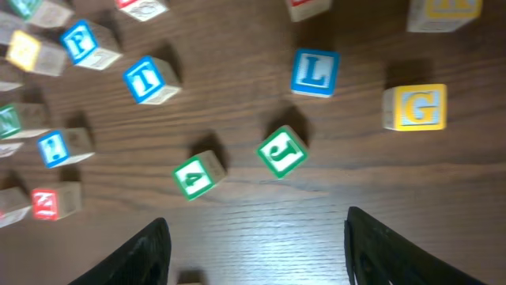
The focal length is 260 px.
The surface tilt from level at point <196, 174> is 1 degree.
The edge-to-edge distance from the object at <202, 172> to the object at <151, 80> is 0.06 meters.
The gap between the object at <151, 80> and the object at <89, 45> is 0.03 meters.
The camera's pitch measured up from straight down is 14 degrees.
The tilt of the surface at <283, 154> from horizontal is 0 degrees.
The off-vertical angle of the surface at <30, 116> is 0 degrees.
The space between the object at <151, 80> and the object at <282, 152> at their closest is 0.09 meters.
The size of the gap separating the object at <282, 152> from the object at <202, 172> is 0.04 meters.
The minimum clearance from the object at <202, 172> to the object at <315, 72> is 0.09 meters.
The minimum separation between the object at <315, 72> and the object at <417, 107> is 0.04 meters.
